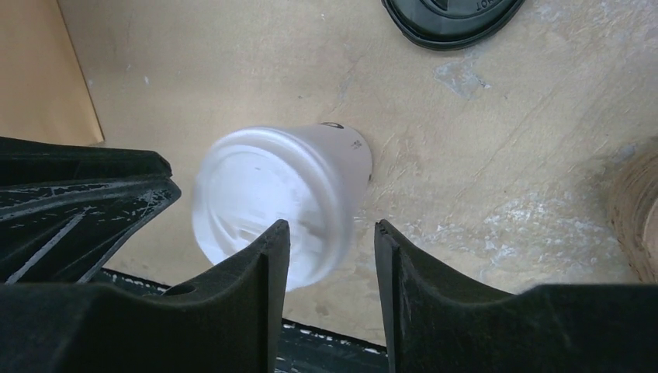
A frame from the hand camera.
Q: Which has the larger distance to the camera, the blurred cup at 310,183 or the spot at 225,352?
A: The blurred cup at 310,183.
